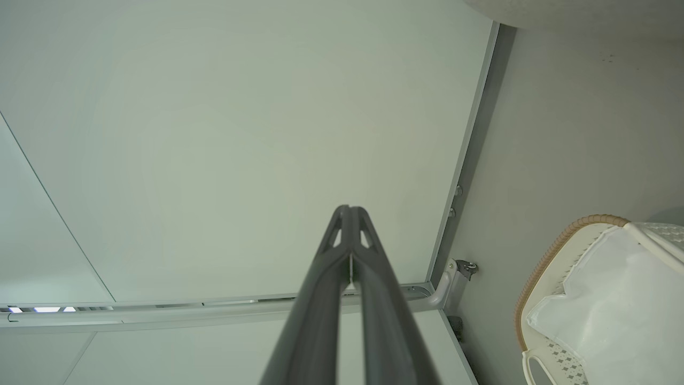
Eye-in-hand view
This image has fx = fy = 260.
i need the depth for the basket near [548, 259]
Measure in millimeters. Number only.
383
Pixel [513, 370] to the basket near [548, 259], how far in millimeters? Number only.
485
How far does pixel [623, 49] sit from pixel [282, 78] in millimeters? Number only.
645
Say which is nearer to the lens: pixel [143, 119] or pixel [212, 203].
pixel [143, 119]
